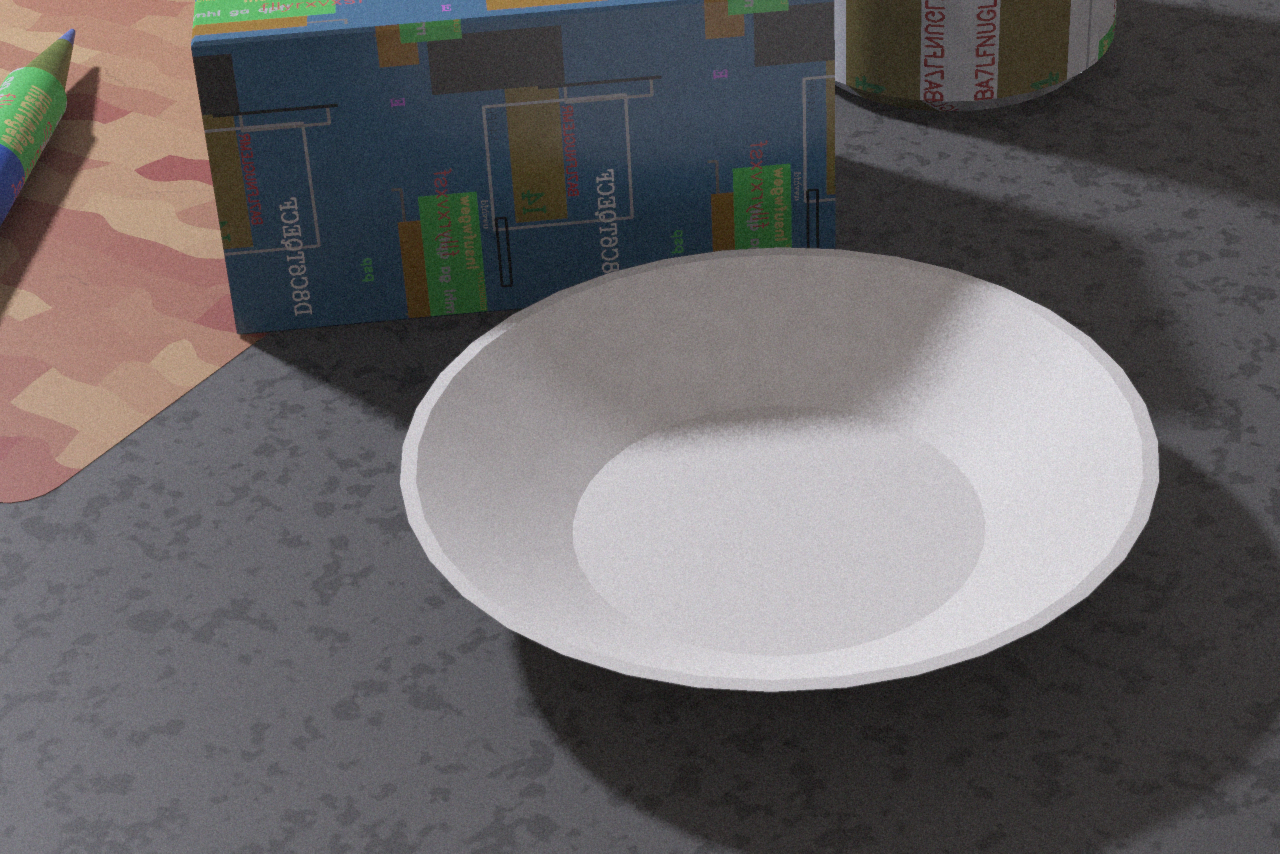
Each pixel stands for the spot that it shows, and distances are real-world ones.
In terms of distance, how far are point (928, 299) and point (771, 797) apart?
135mm

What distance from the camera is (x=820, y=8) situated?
54.8 cm

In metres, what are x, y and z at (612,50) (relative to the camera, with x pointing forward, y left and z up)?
(0.549, 0.006, 0.079)

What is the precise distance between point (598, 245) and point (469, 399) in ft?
0.229

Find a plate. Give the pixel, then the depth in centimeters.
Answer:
(779, 469), 52.4 centimeters

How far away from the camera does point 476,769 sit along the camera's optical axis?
461 mm

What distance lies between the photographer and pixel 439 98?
21.72 inches

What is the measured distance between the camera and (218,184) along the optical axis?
55.8cm

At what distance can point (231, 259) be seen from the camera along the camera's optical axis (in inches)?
22.40

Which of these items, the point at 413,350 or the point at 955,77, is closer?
the point at 413,350

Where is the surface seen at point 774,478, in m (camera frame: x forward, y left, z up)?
(0.521, -0.027, -0.010)

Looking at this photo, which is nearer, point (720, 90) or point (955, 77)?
point (720, 90)

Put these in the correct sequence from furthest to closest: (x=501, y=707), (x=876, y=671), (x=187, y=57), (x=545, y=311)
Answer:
(x=187, y=57) > (x=545, y=311) > (x=501, y=707) > (x=876, y=671)

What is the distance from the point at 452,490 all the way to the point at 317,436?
0.059 m

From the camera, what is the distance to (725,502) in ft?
1.691

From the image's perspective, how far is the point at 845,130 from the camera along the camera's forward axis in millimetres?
646

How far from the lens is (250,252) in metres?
0.568

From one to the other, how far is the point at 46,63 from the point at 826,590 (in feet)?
0.927
